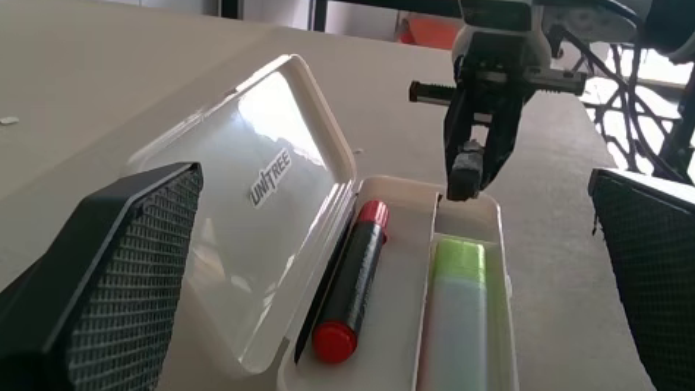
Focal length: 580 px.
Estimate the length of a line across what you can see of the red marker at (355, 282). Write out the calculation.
Physical span ≈ 1.7 cm
Opposite edges: (334, 276), (369, 286)
Span in the image = √((369 − 334)² + (286 − 276)²) = 36 px
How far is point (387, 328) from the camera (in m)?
0.255
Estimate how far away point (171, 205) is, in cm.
9.0
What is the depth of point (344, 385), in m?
0.219
